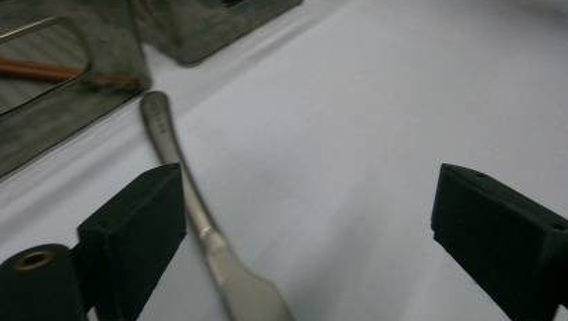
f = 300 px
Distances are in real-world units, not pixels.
Let me check the distance from point (467,181) to point (175,92).
roughly 17.8 cm

In this image, which is closer: point (223,169) or point (175,92)?
point (223,169)

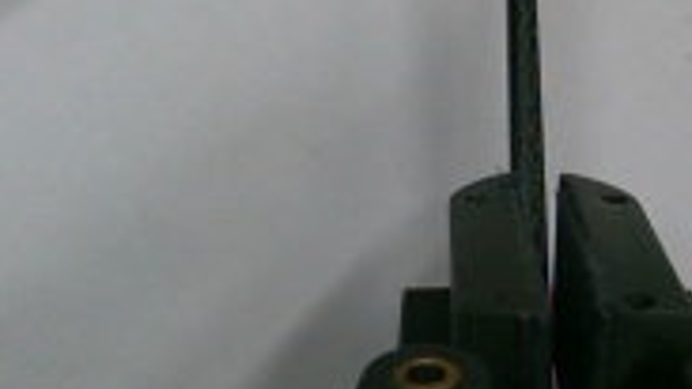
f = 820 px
Let me check the distance from point (387,111) to point (429,372).
roughly 7.9 cm

In this image, which is closer: point (588,107) or point (429,372)?
point (429,372)

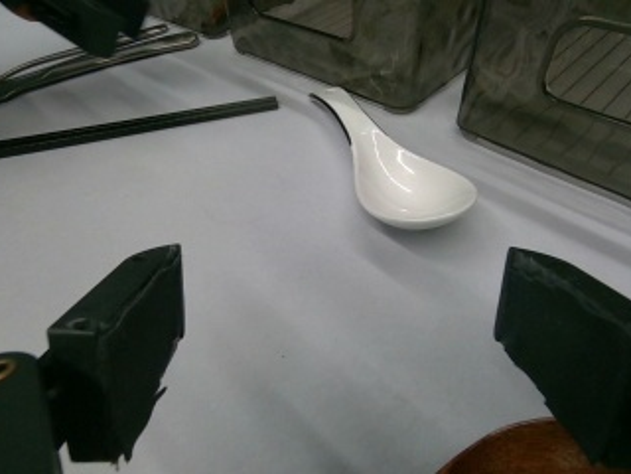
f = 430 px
Let me check the distance from point (253,101) to point (420,451).
roughly 19.9 cm

In this image, which is closer: point (168,99) or point (231,299)?
point (231,299)

